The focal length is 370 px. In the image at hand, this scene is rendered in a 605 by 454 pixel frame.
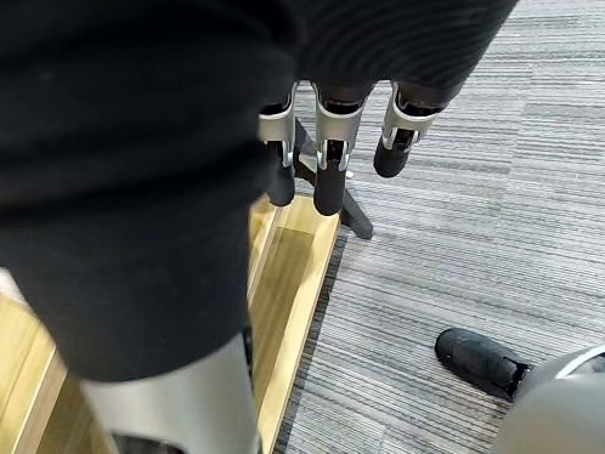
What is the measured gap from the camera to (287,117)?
0.399 feet

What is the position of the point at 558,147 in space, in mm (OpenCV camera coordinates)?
(377, -118, 536)

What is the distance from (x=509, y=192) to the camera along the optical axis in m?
0.55

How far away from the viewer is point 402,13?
0.212 ft

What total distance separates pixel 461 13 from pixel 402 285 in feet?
1.76

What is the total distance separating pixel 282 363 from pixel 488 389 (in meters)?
0.28

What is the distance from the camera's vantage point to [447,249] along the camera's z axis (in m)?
0.56

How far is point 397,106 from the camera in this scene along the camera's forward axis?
0.432 ft

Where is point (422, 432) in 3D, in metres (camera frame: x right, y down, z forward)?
(0.164, 0.283, 0.505)

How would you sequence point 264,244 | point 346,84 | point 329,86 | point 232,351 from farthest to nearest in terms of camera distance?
point 264,244 → point 329,86 → point 346,84 → point 232,351

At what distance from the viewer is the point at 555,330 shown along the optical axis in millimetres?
480

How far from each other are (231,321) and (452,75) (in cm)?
7.5

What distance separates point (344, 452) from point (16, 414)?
1.487ft

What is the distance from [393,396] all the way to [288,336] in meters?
0.18

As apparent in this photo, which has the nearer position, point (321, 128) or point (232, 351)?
point (232, 351)

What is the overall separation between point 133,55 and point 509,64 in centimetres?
70.8

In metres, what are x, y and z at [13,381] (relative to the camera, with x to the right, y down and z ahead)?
(-0.173, 0.093, 0.219)

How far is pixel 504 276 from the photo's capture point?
0.52 metres

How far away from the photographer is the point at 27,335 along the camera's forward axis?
0.738ft

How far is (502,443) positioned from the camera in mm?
154

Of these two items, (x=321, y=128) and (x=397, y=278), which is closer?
(x=321, y=128)

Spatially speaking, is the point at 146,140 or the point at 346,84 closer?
the point at 146,140

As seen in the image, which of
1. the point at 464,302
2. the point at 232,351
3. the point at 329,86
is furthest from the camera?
the point at 464,302
